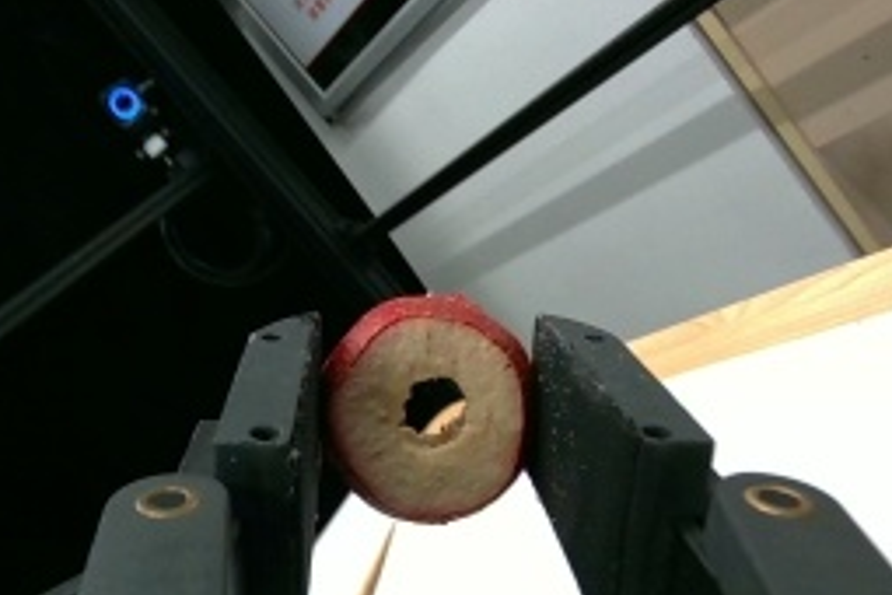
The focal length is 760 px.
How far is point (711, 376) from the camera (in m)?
0.408
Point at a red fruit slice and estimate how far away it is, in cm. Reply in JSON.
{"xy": [425, 365], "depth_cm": 10.2}
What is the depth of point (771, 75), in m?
1.322
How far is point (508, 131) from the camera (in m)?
1.235
